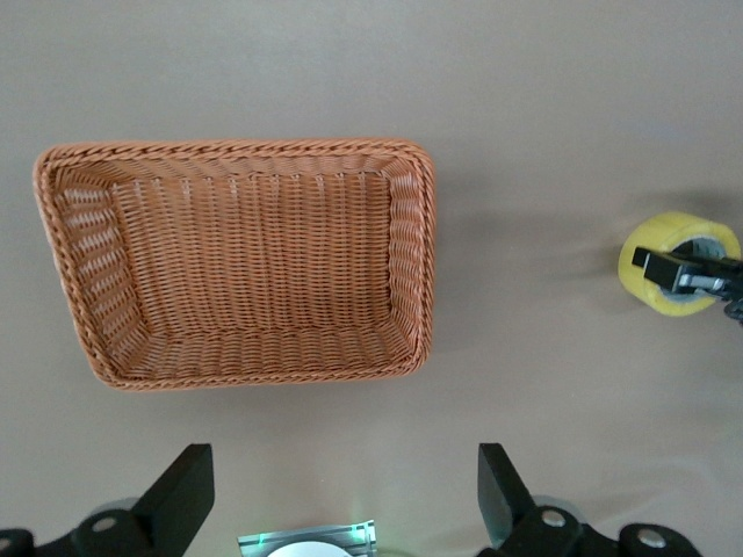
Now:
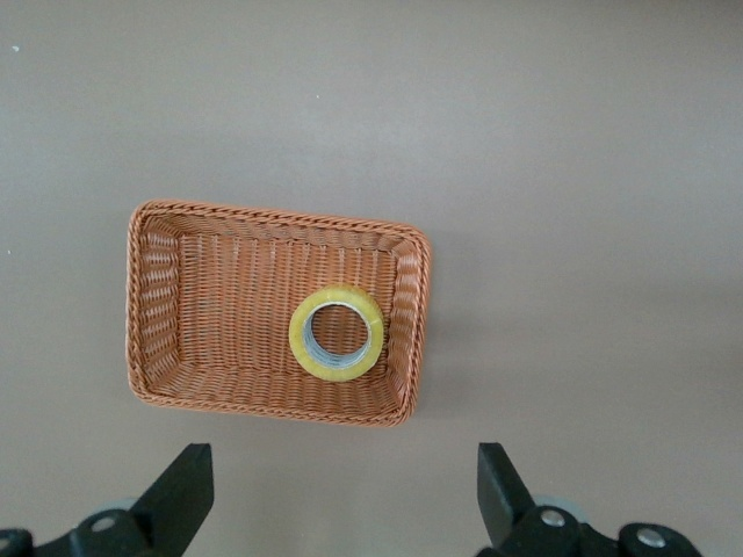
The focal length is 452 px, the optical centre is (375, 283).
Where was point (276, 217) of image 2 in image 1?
[230, 150]
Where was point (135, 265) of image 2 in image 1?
[58, 235]
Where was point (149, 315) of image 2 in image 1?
[95, 291]
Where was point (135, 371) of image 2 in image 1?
[97, 359]
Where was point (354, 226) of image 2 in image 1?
[333, 150]
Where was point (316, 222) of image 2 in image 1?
[283, 150]
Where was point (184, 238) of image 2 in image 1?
[116, 188]
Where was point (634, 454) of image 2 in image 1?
[660, 357]
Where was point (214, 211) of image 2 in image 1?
[145, 152]
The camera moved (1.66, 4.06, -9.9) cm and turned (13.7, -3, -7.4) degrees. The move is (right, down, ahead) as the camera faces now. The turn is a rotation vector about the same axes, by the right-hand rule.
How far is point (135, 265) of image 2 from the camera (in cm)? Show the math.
In image 1: (58, 235)
Lens distortion: small
Without the rotation = (58, 235) rotated by (-13.7, 3, 7.4) degrees = (96, 306)
Shift in y = 306 - 265 = 41 px
Pixels from centre = 306 - 283 = 23 px
Depth = (focal length · move down - pixels from centre · move ahead) / shift = (452 · 4.06 - 23 · (-9.9)) / 41 = (1835.12 - (-227.7)) / 41 = 2062.82 / 41 = 50.3 cm
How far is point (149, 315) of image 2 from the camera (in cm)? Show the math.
In image 1: (95, 291)
Lens distortion: small
Without the rotation = (95, 291) rotated by (-13.7, 3, 7.4) degrees = (115, 364)
Shift in y = 364 - 315 = 49 px
Pixels from centre = 364 - 283 = 81 px
Depth = (focal length · move down - pixels from centre · move ahead) / shift = (452 · 4.06 - 81 · (-9.9)) / 49 = (1835.12 - (-801.9)) / 49 = 2637.02 / 49 = 53.8 cm
